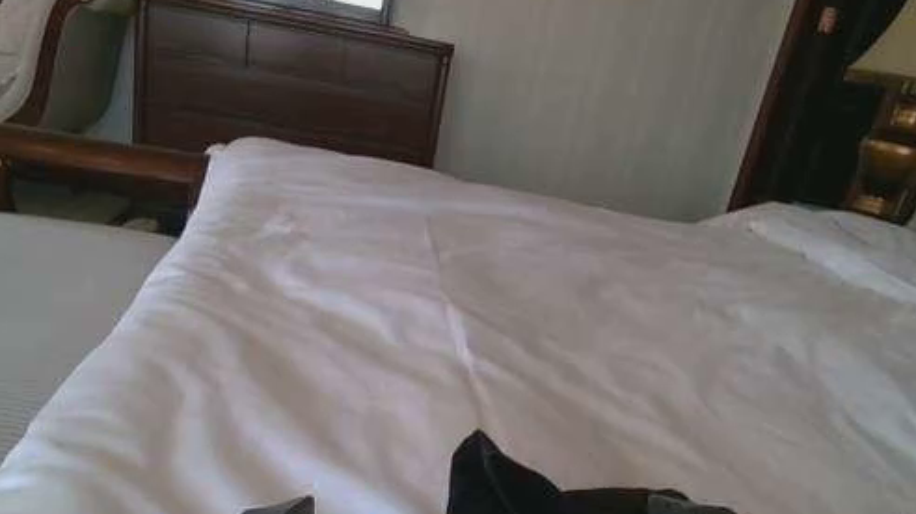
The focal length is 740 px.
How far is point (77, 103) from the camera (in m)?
2.668
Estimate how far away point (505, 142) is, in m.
3.420
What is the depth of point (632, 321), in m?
0.817
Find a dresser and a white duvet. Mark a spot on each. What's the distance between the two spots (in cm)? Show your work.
Dresser: pixel (229, 67), depth: about 268.9 cm
White duvet: pixel (797, 369), depth: about 75.3 cm
Gap across the image: about 155.0 cm
Depth gap = 268.9 - 75.3 = 193.6 cm
Total distance = sqrt(gap across the image^2 + depth gap^2) = sqrt(155.0^2 + 193.6^2) = 248.0 cm
